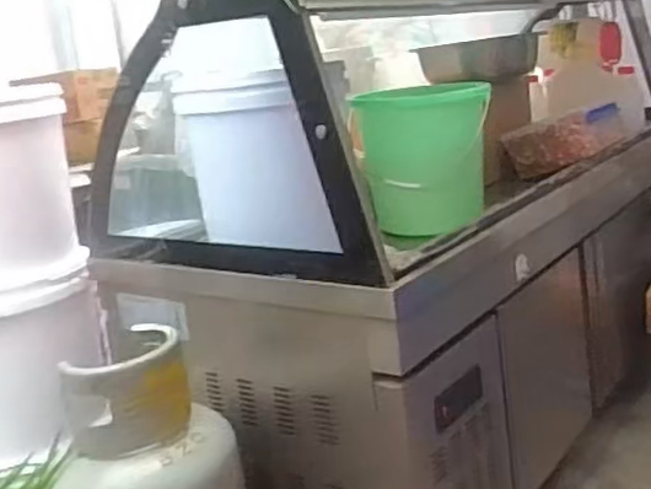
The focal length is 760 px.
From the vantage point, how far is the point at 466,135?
1.56 metres

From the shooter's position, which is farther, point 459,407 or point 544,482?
point 544,482

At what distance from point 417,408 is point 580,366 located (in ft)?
2.70

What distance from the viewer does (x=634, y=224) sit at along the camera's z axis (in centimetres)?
227.1

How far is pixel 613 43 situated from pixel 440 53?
29.35 inches

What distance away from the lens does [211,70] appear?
2.51 meters

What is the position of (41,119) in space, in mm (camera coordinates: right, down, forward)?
(-603, -277, 1698)

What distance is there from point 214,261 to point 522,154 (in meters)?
0.91

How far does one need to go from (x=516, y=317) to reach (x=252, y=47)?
48.09 inches

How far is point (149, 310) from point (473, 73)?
112.9cm

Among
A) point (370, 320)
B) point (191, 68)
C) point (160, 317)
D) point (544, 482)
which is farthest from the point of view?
point (191, 68)

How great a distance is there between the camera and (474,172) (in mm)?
1608

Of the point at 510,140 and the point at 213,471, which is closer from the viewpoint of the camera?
the point at 213,471

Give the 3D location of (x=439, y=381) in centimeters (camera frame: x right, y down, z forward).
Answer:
(20.6, 23.5, 135.4)

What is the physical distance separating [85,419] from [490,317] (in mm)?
747

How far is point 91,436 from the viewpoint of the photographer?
1.34m

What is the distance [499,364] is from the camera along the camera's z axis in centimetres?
154.5

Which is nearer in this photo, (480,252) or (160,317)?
(480,252)

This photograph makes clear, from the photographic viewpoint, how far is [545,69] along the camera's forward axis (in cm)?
272.6

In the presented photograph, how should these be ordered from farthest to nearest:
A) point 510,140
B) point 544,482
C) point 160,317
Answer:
point 510,140
point 544,482
point 160,317

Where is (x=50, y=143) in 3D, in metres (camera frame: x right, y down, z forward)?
(-0.583, -0.228, 1.706)

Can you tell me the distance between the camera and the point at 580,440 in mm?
1971

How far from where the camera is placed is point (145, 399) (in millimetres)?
1336
